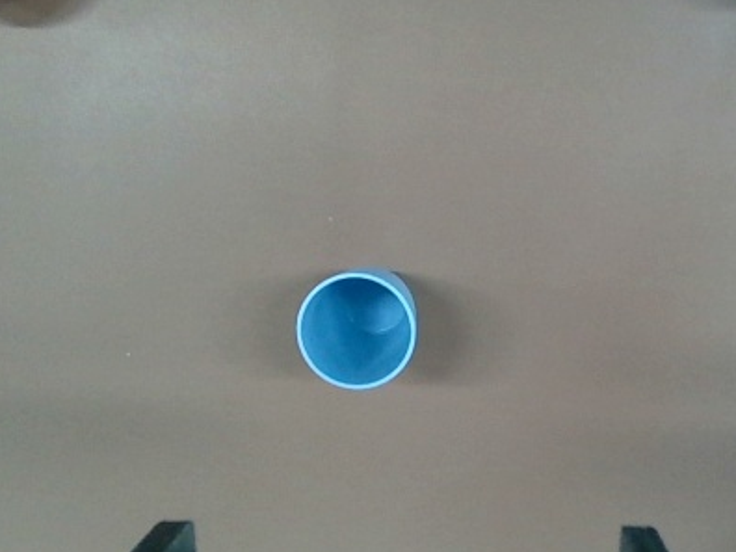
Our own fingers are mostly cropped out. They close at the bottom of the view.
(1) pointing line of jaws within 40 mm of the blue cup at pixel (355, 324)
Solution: No
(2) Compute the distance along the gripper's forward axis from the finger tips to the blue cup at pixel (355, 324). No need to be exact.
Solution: Roughly 41 cm.
